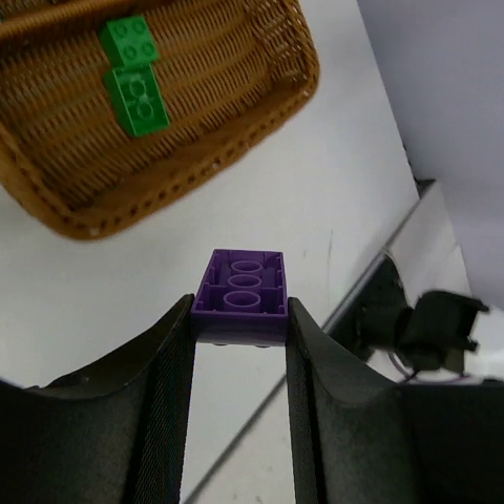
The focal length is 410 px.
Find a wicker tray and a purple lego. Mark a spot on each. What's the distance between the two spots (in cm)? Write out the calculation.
Wicker tray: at (18, 83), depth ~ 27.0 cm
Purple lego: at (239, 309), depth ~ 13.6 cm
Difference across the image ~ 20.2 cm
Depth difference = 27.0 - 13.6 = 13.4 cm
Total distance = sqrt(difference across the image**2 + depth difference**2) = sqrt(20.2**2 + 13.4**2) = 24.2 cm
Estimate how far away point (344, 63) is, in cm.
51.3
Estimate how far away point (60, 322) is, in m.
0.301
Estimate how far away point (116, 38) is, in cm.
29.3
